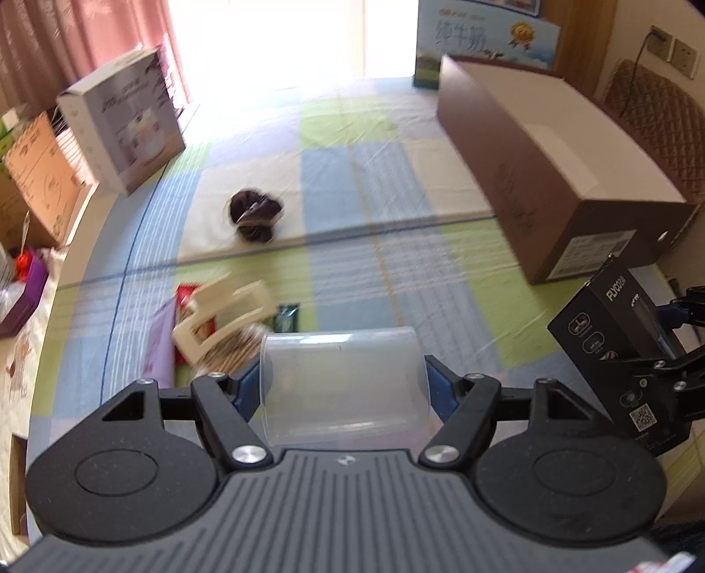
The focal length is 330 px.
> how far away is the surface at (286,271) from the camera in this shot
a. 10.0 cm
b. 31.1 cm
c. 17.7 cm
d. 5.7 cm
b.
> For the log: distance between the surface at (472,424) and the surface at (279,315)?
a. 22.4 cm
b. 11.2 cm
a.
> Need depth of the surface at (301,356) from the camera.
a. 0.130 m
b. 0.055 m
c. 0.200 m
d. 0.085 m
a.
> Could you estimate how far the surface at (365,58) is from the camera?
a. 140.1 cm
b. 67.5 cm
a.
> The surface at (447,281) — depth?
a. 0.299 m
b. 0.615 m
a.
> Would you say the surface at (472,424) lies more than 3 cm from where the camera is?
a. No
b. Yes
b.
